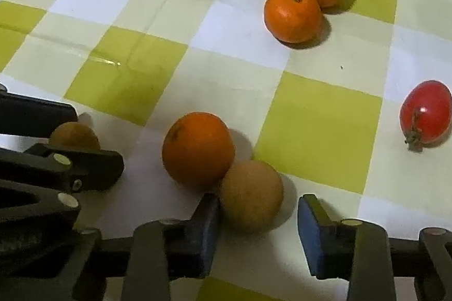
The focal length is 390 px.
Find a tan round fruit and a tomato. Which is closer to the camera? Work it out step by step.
Tan round fruit: at (252, 186), depth ≈ 14.1 cm
Tomato: at (427, 107), depth ≈ 17.1 cm
Compare the depths: 14.1 < 17.1
Closer: tan round fruit
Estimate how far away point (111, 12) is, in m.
0.23
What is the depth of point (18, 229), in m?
0.08
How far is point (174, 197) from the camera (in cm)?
17.1
